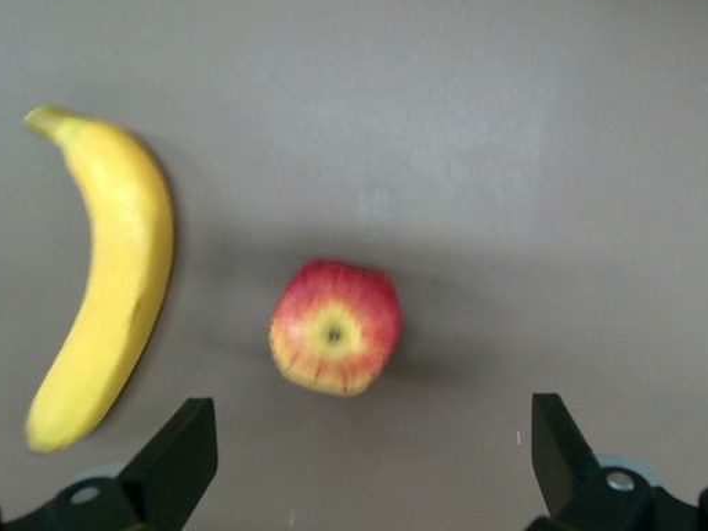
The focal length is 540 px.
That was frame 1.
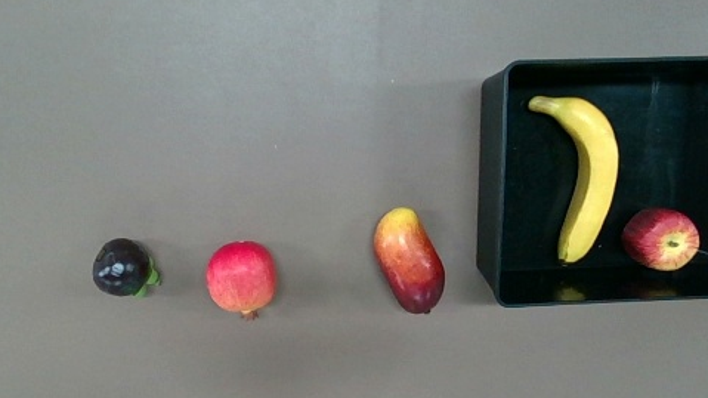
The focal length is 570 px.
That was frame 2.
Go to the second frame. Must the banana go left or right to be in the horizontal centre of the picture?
left

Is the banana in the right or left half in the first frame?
left

